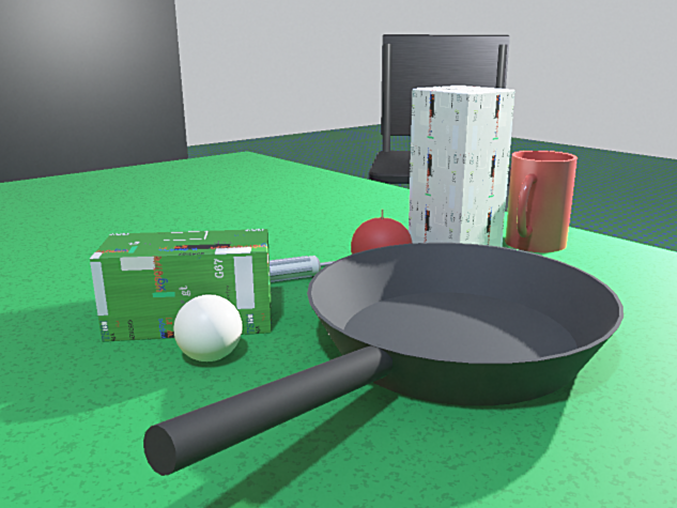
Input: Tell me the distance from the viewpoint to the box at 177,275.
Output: ~49.8 centimetres
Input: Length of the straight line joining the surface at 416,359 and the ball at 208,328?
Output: ~15.5 centimetres
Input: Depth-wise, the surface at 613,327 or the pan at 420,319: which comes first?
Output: the surface at 613,327
